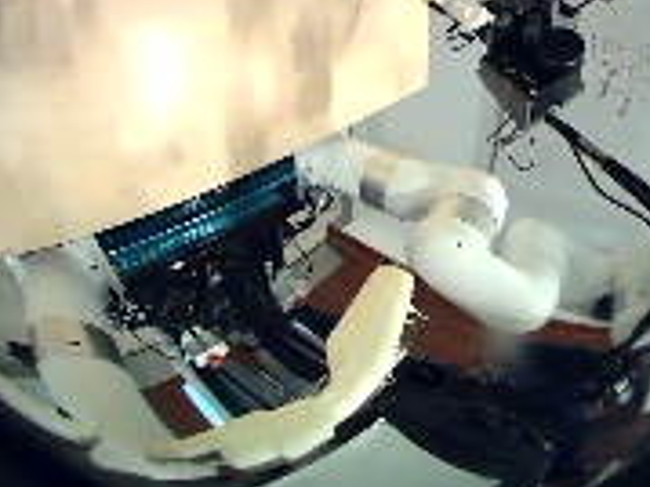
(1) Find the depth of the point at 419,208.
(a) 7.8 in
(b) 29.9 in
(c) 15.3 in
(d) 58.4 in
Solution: (c)
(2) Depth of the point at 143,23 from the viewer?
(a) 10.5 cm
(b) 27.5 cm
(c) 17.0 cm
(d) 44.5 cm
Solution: (c)
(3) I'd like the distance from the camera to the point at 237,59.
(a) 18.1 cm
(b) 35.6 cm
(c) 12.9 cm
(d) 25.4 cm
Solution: (d)
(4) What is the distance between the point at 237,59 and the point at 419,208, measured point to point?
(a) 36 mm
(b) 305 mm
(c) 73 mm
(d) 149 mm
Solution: (b)
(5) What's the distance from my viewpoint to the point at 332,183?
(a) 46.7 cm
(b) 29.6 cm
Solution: (a)
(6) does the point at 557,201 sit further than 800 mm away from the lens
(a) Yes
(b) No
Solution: (a)
